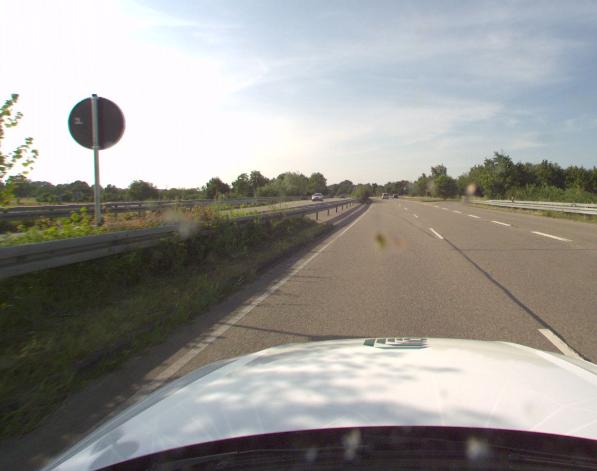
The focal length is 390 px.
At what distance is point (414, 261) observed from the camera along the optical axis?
8.38 metres

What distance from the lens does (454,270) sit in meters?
7.25

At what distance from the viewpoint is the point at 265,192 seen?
265 ft

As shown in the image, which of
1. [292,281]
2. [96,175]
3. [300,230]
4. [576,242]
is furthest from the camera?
[300,230]

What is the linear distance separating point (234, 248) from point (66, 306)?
13.5 ft

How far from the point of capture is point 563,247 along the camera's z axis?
9.29m

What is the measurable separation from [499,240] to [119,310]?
996cm

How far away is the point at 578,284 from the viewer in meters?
5.54

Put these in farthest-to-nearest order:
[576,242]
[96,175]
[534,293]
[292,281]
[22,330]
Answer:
[576,242], [292,281], [96,175], [534,293], [22,330]

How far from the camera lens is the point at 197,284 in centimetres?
625

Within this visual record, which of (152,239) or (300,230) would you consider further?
(300,230)

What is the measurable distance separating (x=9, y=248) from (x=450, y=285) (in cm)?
548

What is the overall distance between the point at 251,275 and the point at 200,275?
85 centimetres

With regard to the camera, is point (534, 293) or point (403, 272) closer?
point (534, 293)

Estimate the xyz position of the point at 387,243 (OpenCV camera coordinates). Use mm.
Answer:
(2787, 246, 11542)

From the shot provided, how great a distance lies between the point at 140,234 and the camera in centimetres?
660

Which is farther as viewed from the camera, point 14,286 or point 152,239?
point 152,239

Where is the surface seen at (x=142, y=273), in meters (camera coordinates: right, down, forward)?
(-2.15, 0.51, 6.50)

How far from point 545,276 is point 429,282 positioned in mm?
2154

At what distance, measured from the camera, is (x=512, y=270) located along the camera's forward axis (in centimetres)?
678

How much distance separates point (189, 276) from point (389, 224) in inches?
520

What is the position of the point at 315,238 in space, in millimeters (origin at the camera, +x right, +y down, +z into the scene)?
(716, 73, 13335)

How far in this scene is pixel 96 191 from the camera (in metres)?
6.30
